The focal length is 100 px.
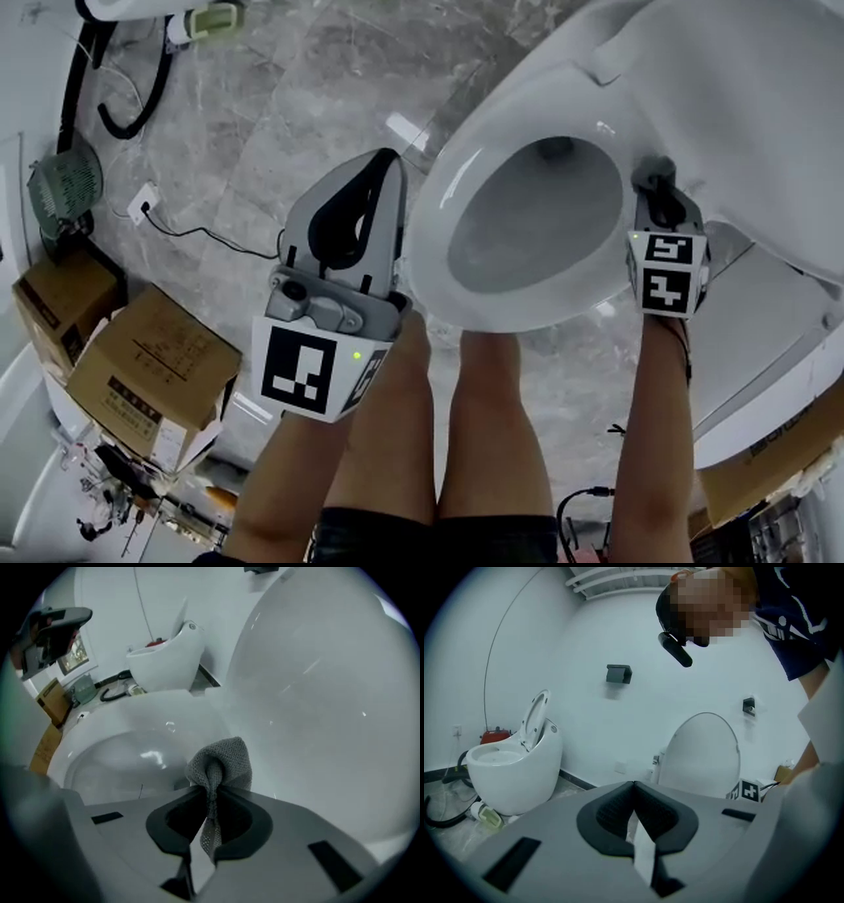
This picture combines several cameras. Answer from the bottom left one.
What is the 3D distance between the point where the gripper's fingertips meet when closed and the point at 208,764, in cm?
2.3

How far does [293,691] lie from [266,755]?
109mm

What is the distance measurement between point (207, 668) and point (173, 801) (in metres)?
1.365

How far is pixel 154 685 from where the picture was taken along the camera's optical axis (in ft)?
2.529

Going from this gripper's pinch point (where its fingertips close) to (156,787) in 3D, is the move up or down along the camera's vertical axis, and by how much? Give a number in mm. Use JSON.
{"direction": "down", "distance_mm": 135}

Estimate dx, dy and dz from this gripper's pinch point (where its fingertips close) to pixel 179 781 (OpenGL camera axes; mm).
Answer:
(-126, -132, -265)

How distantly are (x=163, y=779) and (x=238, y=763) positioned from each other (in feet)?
1.120

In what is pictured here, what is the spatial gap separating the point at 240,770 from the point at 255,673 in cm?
16.5

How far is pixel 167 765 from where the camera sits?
0.324m

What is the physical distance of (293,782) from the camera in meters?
0.123

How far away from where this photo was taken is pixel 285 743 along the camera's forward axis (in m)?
0.137

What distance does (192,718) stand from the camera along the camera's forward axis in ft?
0.606

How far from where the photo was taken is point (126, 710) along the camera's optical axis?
0.176 metres

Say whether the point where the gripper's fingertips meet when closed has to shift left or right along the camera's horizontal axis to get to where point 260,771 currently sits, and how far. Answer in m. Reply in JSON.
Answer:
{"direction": "right", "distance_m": 0.089}

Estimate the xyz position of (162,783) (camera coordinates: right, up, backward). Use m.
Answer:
(-0.185, -0.179, -0.331)

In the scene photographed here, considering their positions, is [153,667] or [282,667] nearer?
[282,667]

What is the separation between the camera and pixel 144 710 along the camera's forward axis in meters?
0.184

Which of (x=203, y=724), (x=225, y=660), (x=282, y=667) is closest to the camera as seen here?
(x=282, y=667)

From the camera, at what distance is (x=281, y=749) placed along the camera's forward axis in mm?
142

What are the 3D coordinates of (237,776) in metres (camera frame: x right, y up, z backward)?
(0.027, -0.044, -0.101)

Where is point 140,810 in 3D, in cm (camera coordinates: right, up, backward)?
(-4.9, -5.1, -4.9)

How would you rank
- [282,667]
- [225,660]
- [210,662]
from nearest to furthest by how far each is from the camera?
[282,667] < [225,660] < [210,662]

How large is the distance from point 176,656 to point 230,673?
699 mm

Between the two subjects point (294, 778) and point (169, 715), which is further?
point (169, 715)

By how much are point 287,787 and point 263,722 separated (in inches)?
4.58

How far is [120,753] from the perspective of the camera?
0.237m

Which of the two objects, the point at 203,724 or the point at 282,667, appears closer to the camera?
the point at 282,667
